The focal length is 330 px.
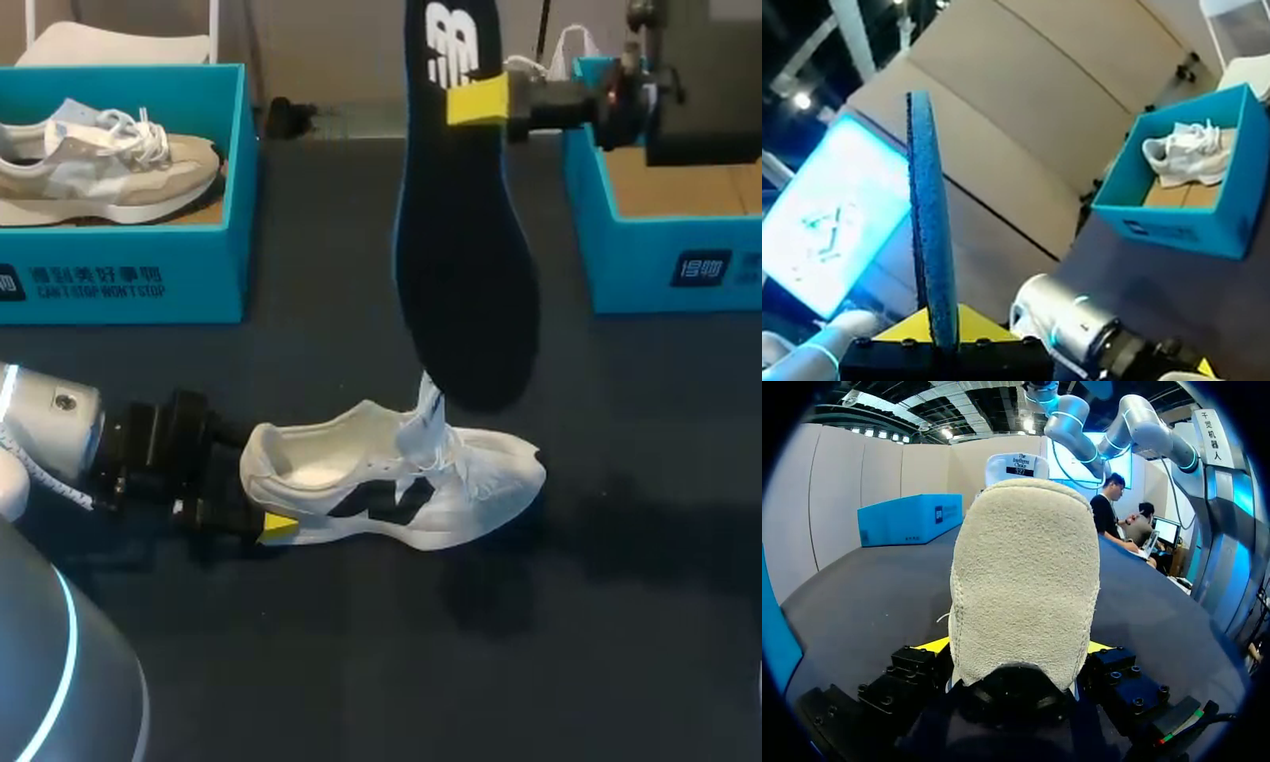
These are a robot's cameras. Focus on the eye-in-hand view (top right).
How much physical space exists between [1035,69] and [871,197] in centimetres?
152.9

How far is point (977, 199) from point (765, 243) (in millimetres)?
1294

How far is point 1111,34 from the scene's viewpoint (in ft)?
7.96

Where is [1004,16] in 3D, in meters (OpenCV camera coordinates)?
(-0.038, -1.337, 2.283)

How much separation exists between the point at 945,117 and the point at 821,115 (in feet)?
15.20

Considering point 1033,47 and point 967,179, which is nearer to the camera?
point 967,179

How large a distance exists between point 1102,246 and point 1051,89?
1.81 metres

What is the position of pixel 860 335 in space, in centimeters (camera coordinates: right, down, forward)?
(-30.5, 30.4, 57.3)

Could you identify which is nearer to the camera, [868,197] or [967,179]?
[868,197]

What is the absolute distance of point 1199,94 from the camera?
2.13m

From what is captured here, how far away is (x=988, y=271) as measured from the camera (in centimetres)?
206.7

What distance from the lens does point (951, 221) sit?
6.456 ft

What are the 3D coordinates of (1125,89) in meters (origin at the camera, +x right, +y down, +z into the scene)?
(0.949, -0.826, 2.566)

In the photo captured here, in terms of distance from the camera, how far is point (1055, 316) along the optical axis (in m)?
0.52

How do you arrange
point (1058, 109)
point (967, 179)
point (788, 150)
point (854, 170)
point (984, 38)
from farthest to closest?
point (788, 150) → point (1058, 109) → point (984, 38) → point (967, 179) → point (854, 170)

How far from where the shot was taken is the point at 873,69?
597.0 centimetres

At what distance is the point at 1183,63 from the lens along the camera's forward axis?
2.56m

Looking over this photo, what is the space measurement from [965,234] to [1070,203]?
0.91 meters

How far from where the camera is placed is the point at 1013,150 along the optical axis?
2376 mm

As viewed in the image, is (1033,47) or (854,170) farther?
(1033,47)

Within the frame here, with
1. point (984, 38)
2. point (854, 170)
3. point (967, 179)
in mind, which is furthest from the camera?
point (984, 38)

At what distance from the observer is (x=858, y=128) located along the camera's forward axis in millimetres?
1670

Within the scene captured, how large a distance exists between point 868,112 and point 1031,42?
52.84 inches
